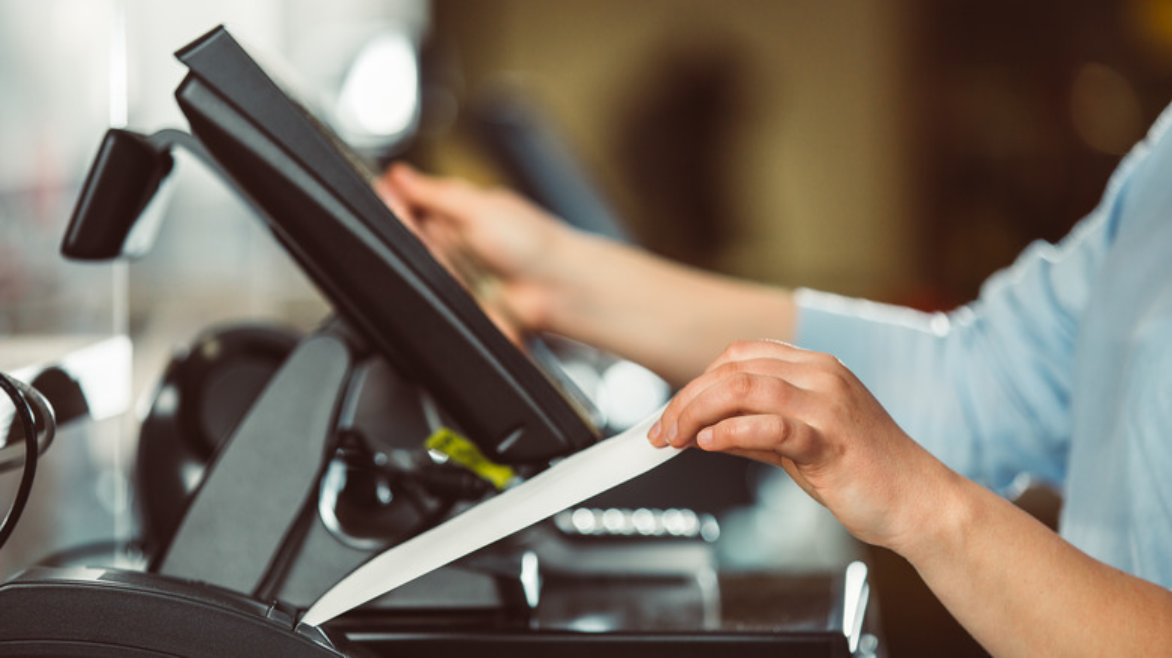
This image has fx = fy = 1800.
the white receipt paper at (x=498, y=517) distance from lens	0.88 metres
closer to camera (the touchscreen monitor at (x=371, y=259) vs point (x=60, y=149))	the touchscreen monitor at (x=371, y=259)
depth separation point (x=8, y=102) to point (x=896, y=353)	0.21 metres
